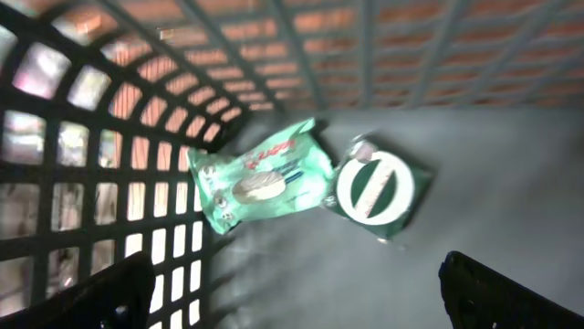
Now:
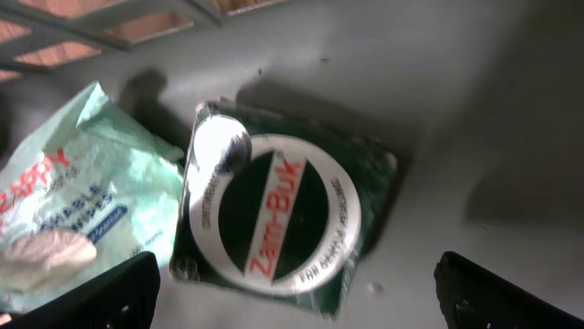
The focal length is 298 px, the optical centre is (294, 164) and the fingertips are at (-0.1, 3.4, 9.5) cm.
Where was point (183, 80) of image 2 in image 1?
[336, 127]
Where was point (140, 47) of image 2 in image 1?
[327, 110]
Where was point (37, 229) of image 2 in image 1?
[270, 170]
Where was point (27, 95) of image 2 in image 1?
[262, 118]
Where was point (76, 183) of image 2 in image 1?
[291, 155]
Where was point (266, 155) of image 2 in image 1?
[376, 160]
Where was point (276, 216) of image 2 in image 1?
[376, 186]
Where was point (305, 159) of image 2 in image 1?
[392, 166]
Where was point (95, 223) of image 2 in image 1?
[289, 175]
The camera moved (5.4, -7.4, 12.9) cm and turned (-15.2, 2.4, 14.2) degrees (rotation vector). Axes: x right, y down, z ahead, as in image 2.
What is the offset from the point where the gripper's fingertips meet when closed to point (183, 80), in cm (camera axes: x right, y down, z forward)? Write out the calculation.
Same point in image 1: (336, 127)
Lens distortion: small
Without the rotation = (336, 127) rotated by (15.2, -2.4, -14.2) degrees = (305, 35)
Parallax in x = 305 − 183 = 122 px
Pixels from centre = 305 − 294 = 11 px
Depth = (focal length × move right − pixels from centre × move ahead) ÷ parallax = (298 × 5.4 − 11 × 12.9) ÷ 122 = (1609.2 − 141.9) ÷ 122 = 1467.3 ÷ 122 = 12.0 cm
Right of the camera = (x − centre x) × depth ÷ focal length = (183 − 294) × 12.0 ÷ 298 = -4.5 cm
Down from the camera = (y − centre y) × depth ÷ focal length = (80 − 164) × 12.0 ÷ 298 = -3.4 cm
From the fingertips = (right, down, depth) − fingertips = (-4.5, -3.4, 12.0) − (-0.1, 3.4, 9.5) = (-4.4, -6.8, 2.5) cm
Would closing now pinch that exact spot? no
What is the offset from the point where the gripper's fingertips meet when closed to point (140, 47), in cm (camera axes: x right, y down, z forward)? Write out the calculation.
Same point in image 1: (327, 110)
Lens distortion: small
Without the rotation = (327, 110) rotated by (15.2, -2.4, -14.2) degrees = (291, 17)
Parallax in x = 291 − 140 = 151 px
Pixels from centre = 291 − 294 = -3 px
Depth = (focal length × move right − pixels from centre × move ahead) ÷ parallax = (298 × 5.4 − (-3) × 12.9) ÷ 151 = (1609.2 − (-38.7)) ÷ 151 = 1647.9 ÷ 151 = 10.9 cm
Right of the camera = (x − centre x) × depth ÷ focal length = (140 − 294) × 10.9 ÷ 298 = -5.6 cm
Down from the camera = (y − centre y) × depth ÷ focal length = (47 − 164) × 10.9 ÷ 298 = -4.3 cm
From the fingertips = (right, down, depth) − fingertips = (-5.6, -4.3, 10.9) − (-0.1, 3.4, 9.5) = (-5.5, -7.7, 1.4) cm
Would closing now pinch that exact spot? no
